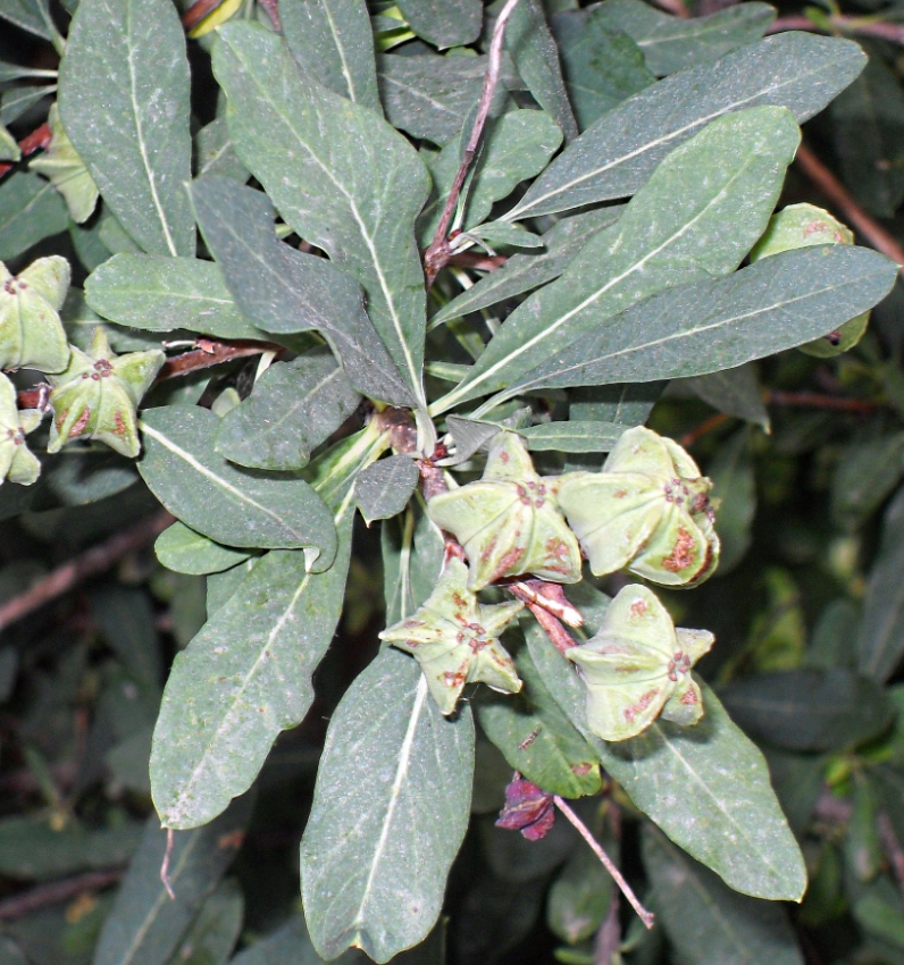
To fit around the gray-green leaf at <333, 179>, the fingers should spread 14 millimeters.
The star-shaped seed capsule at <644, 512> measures 14 millimeters across.
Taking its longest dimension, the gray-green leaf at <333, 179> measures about 41 millimeters.
